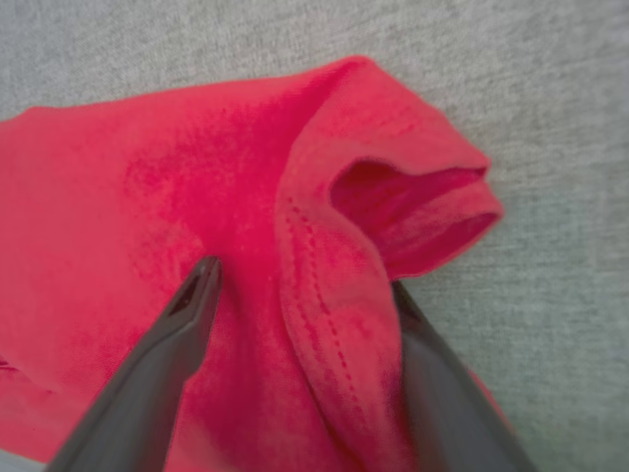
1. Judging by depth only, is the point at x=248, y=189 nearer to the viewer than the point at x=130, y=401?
no
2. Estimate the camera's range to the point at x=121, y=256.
about 11.9 cm
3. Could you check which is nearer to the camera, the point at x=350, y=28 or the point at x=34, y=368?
the point at x=350, y=28
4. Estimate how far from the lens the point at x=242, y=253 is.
about 10.4 cm
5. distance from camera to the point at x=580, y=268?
about 8.4 cm
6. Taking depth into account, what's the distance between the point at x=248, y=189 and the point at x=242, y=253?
about 1.9 cm
